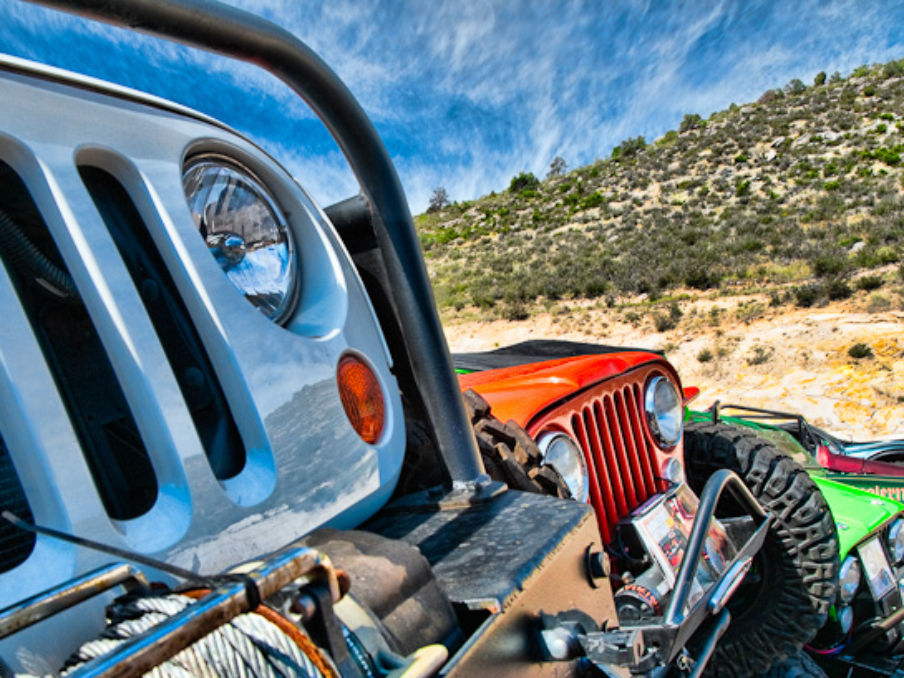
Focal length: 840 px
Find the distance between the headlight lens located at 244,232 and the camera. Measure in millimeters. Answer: Around 805 millimetres.
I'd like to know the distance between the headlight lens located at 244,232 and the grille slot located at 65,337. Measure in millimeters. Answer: ~192 millimetres
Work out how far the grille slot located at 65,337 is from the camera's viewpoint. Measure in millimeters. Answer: About 734 millimetres.
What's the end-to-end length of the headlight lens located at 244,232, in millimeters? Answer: Probably 173 millimetres.
